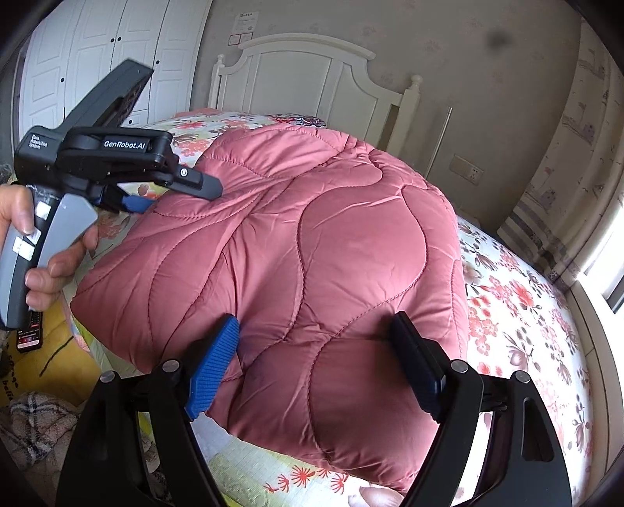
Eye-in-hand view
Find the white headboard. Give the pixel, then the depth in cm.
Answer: <304, 74>, 108.1 cm
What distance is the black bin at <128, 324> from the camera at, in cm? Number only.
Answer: not in view
